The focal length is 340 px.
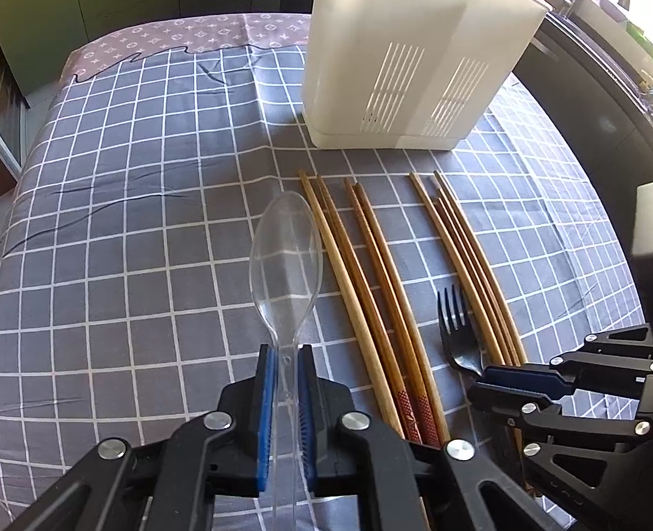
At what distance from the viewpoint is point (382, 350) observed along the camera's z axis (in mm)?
180

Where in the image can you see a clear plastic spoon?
(285, 266)

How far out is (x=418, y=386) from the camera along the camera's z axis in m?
0.173

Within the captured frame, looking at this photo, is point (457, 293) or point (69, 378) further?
point (457, 293)

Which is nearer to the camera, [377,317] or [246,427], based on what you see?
[246,427]

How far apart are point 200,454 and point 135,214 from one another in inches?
6.82

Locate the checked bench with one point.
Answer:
(155,222)

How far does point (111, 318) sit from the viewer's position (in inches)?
6.17

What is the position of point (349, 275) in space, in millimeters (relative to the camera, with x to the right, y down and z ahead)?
(14, 6, 198)

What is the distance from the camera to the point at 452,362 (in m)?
0.188

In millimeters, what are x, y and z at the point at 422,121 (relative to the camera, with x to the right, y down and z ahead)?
(72, -104, 224)

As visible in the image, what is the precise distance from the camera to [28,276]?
0.151 m

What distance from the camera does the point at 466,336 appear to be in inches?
7.72

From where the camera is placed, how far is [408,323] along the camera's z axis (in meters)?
0.190

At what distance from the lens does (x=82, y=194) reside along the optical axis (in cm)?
18.3

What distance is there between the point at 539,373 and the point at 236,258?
183 mm

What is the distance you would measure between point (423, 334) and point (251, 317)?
0.100 metres

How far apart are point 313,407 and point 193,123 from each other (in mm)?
227

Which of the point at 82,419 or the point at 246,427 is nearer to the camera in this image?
the point at 246,427

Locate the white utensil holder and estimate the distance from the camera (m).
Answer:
[413,57], 0.168 m
